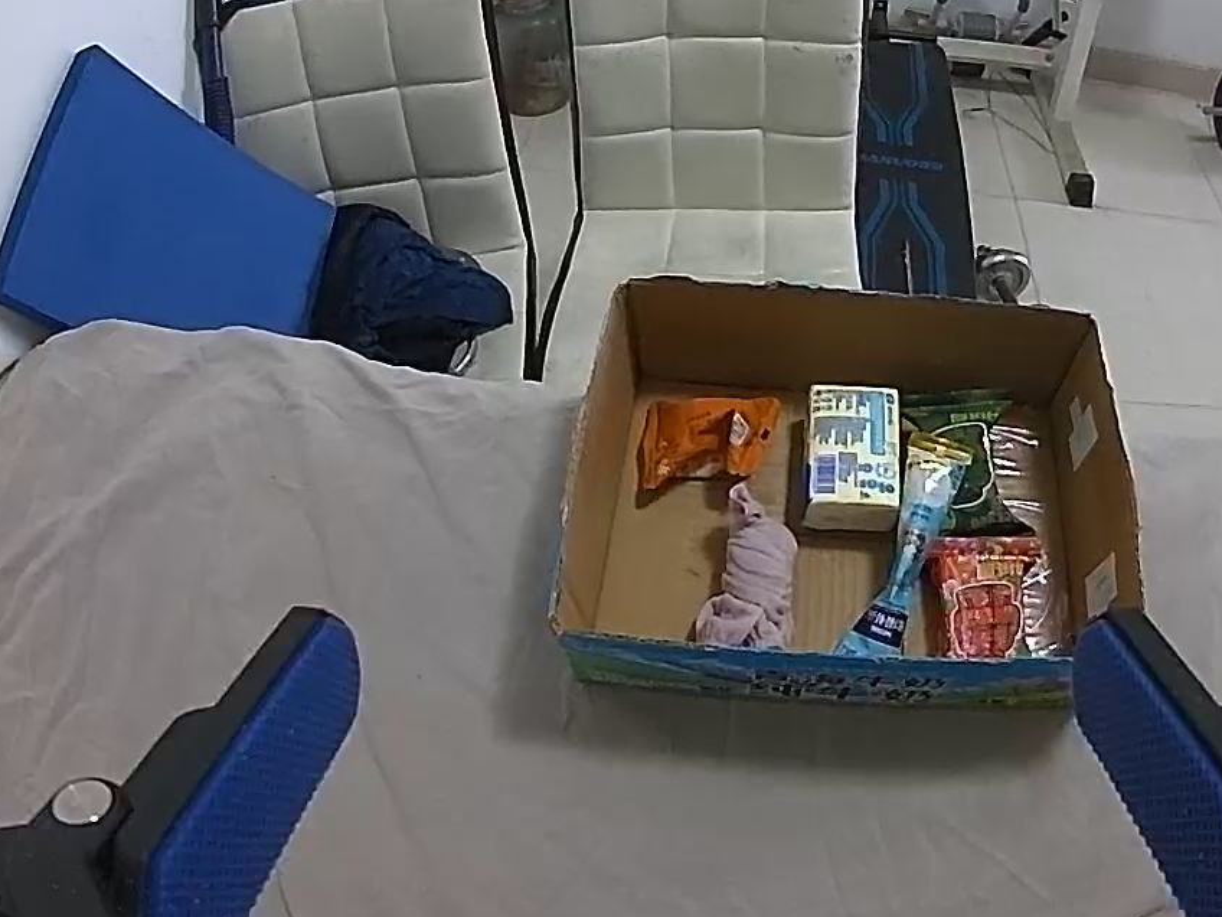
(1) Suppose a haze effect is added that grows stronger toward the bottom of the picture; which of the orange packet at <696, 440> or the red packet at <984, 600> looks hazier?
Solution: The red packet.
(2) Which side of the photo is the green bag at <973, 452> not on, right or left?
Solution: Left.
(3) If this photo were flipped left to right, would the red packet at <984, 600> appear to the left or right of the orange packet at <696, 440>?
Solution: Left.
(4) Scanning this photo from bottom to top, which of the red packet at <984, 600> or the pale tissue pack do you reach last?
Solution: The pale tissue pack.
